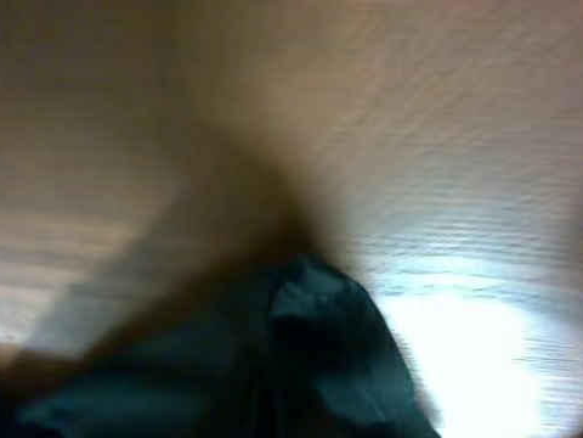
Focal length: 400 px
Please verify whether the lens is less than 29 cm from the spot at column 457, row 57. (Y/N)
Y
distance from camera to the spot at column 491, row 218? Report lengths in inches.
approx. 5.3 in
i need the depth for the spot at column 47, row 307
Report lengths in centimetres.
approx. 14.4 cm
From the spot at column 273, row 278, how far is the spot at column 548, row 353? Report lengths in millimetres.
approx. 104 mm
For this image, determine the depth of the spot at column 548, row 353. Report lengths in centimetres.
approx. 14.9 cm
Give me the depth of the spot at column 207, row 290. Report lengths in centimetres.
approx. 14.1 cm
